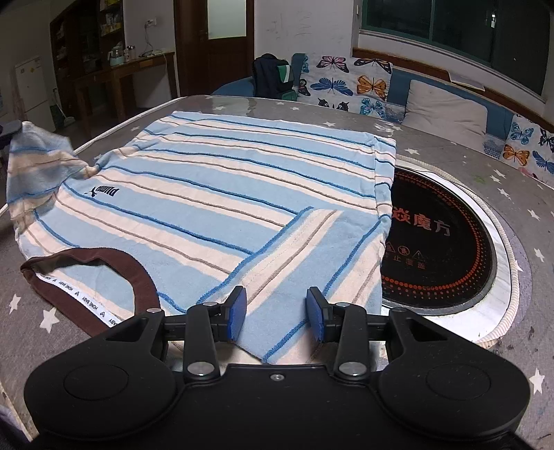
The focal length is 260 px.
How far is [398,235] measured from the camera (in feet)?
0.79

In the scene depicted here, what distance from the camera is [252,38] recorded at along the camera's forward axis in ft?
5.44

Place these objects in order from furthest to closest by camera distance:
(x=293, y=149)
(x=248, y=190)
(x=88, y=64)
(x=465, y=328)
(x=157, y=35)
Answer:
(x=88, y=64), (x=157, y=35), (x=293, y=149), (x=248, y=190), (x=465, y=328)

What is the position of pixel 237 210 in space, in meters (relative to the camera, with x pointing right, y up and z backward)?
(-0.039, 0.022, -0.251)

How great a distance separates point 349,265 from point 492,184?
35.0 cm

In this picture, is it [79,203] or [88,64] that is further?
[88,64]

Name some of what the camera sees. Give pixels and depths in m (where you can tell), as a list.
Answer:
- dark backpack [273, 78]: 1.210 m
- brown collar [138, 280]: 0.182 m
- butterfly-print sofa [353, 82]: 1.396 m
- round black induction hob [440, 242]: 0.231 m
- desk [138, 69]: 1.658 m
- star-print table [519, 193]

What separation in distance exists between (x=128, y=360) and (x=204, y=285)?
134 mm

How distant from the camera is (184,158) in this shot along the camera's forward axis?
0.33m

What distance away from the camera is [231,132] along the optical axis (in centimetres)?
38.8

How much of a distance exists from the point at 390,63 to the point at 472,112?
24.46 inches

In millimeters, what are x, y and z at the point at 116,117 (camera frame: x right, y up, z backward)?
(-2105, 1509, -2652)

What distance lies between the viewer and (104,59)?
210.3cm

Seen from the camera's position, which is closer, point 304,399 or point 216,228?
point 304,399

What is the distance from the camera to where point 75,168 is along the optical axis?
29.5 cm

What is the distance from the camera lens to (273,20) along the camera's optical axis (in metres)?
1.51

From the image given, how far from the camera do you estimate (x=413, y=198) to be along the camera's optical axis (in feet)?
0.93

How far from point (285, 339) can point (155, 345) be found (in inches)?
4.01
